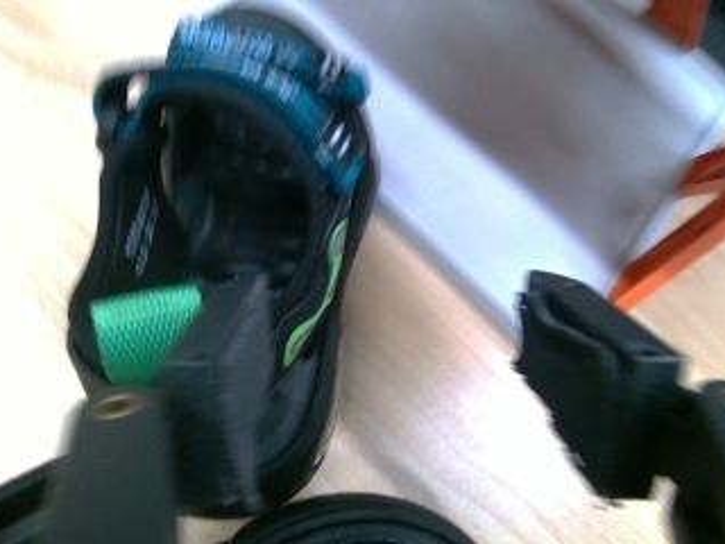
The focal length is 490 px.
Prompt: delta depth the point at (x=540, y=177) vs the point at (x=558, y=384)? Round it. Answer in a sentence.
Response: The distance from the camera to the point at (x=540, y=177) exceeds that to the point at (x=558, y=384) by 16cm.

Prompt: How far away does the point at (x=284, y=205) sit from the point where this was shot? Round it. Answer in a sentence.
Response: The estimated depth of the point at (x=284, y=205) from the camera is 16cm.

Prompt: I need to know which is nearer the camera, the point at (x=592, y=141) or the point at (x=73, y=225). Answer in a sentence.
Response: Of the point at (x=592, y=141) and the point at (x=73, y=225), the shallower in depth is the point at (x=73, y=225).

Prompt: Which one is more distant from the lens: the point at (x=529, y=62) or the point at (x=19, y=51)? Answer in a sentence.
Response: Between the point at (x=529, y=62) and the point at (x=19, y=51), the more distant from the lens is the point at (x=529, y=62).

